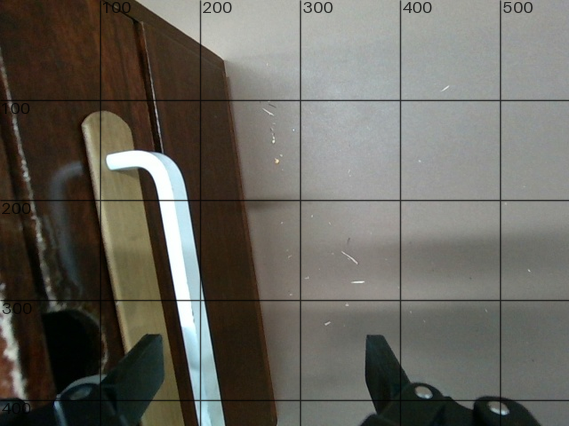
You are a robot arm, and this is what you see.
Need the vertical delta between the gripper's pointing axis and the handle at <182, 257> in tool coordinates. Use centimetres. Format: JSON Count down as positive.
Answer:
{"down_cm": -4.4}
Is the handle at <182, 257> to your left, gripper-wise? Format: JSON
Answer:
{"result": true}
